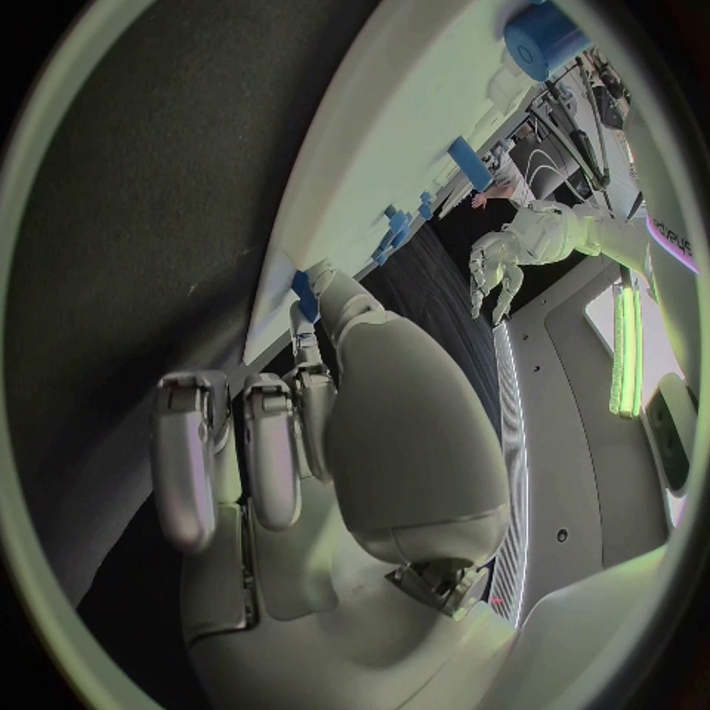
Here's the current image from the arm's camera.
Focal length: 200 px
Operator: Check whether the distance from the camera to the point at (170,321) is below 3 cm.
A) No
B) Yes
Robot: A
Operator: From this vantage point, how far off is the point at (235,315)?
A) 11.3 cm
B) 5.4 cm
Robot: A
Operator: depth of the point at (203,315)
A) 6.0 cm
B) 8.4 cm
Robot: B
Operator: Depth to the point at (306,258), please.
A) 1.6 cm
B) 2.8 cm
C) 4.9 cm
D) 8.7 cm
Robot: D
Operator: Depth of the point at (453,286) from the viewer?
A) 456.8 cm
B) 192.1 cm
C) 296.3 cm
Robot: B
Operator: Give me the range from the camera to the point at (448,296).
A) 115.3 cm
B) 53.2 cm
C) 78.4 cm
D) 169.8 cm
Robot: D
Operator: distance camera the point at (258,213)
A) 3.4 cm
B) 7.1 cm
Robot: B
